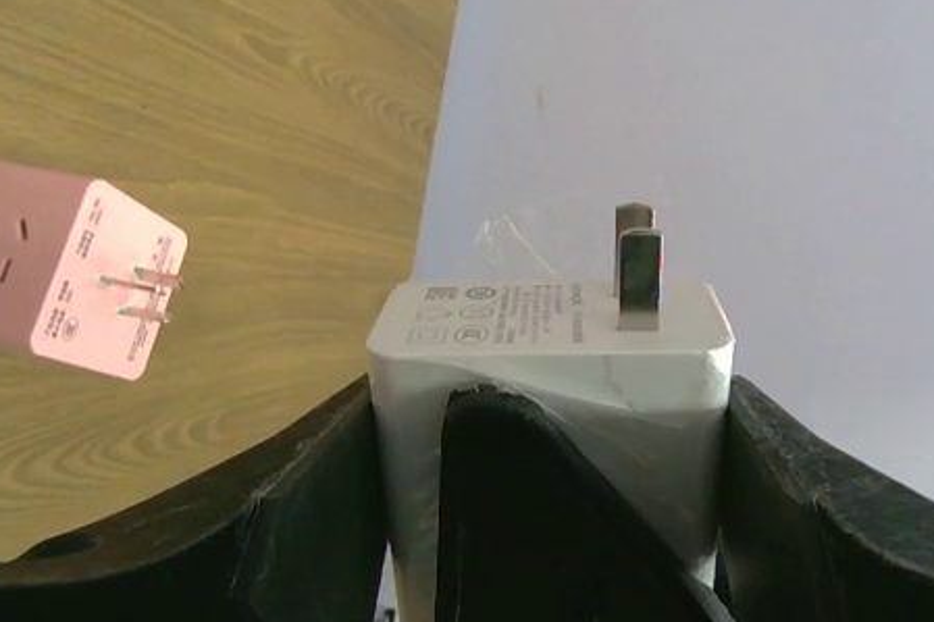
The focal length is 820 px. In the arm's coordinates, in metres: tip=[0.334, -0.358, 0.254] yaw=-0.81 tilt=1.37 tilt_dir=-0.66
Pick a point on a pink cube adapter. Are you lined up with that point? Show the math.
Pink cube adapter: pixel (53, 279)
Going straight down, the gripper lands: left of the picture
Error right in the picture ≈ 0.055 m
Error up in the picture ≈ -0.051 m
Picture right, in the arm's axes = (cos(yaw), sin(yaw)) = (cos(-0.81), sin(-0.81)) = (0.689, -0.724)
Picture up, in the arm's axes = (-sin(yaw), cos(yaw)) = (0.724, 0.689)
Move = error right · picture right + error up · picture up = 0.055 · (0.689, -0.724) + (-0.051) · (0.724, 0.689) = (0.001, -0.075) m
Target = tip + move = (0.334, -0.358) + (0.001, -0.075) = (0.335, -0.433) m
Distance to move = √(0.001² + (-0.075)²) = 0.075 m
Lined up (within 0.02 m)? 0.075 ≥ 0.02, so no
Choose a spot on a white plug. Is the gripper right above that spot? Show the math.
White plug: pixel (552, 335)
Going straight down, the gripper lands: left of the picture
Error right in the picture ≈ -0.013 m (measured parallel to the ground, though from here the point appears right of the landing spot)
Error up in the picture ≈ 0.028 m
Picture right, in the arm's axes = (cos(yaw), sin(yaw)) = (cos(-0.81), sin(-0.81)) = (0.689, -0.724)
Picture up, in the arm's axes = (-sin(yaw), cos(yaw)) = (0.724, 0.689)
Move = error right · picture right + error up · picture up = -0.013 · (0.689, -0.724) + 0.028 · (0.724, 0.689) = (0.011, 0.029) m
Target = tip + move = (0.334, -0.358) + (0.011, 0.029) = (0.345, -0.329) m
Distance to move = √(0.011² + 0.029²) = 0.031 m
Lined up (within 0.02 m)? 0.031 ≥ 0.02, so no
